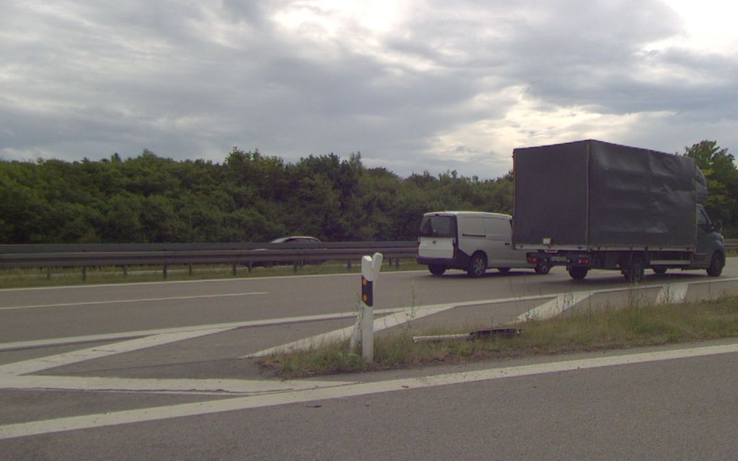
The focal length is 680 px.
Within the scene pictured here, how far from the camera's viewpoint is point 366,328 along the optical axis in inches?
330

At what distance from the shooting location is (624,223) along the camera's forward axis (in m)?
16.8

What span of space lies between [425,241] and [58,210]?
2260 centimetres

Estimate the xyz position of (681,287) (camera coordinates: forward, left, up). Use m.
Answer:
(14.11, -6.63, -1.17)

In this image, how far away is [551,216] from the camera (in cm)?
1485

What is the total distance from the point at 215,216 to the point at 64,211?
25.6 feet

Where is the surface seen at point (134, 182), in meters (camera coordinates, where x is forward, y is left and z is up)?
(39.66, 13.55, 2.72)

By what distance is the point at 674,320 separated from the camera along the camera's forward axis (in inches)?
361

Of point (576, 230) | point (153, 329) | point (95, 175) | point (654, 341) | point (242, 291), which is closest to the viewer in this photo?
point (654, 341)

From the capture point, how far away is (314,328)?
8.59 m

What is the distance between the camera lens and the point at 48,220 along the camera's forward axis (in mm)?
33258

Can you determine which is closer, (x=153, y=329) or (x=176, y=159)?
(x=153, y=329)

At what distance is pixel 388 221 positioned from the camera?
19.0 metres

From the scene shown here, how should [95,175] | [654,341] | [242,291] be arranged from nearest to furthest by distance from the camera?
[654,341]
[242,291]
[95,175]

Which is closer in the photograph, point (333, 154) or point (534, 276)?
point (534, 276)

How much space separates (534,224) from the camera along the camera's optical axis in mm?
14614

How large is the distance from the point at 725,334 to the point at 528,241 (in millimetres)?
6629

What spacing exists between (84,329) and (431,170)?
68824 millimetres

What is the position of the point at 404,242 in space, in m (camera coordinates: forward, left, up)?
(17.41, -0.94, -0.30)

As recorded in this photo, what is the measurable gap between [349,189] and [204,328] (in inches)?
1476

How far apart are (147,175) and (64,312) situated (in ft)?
101

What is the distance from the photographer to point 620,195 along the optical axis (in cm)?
1679

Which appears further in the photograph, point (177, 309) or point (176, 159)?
point (176, 159)
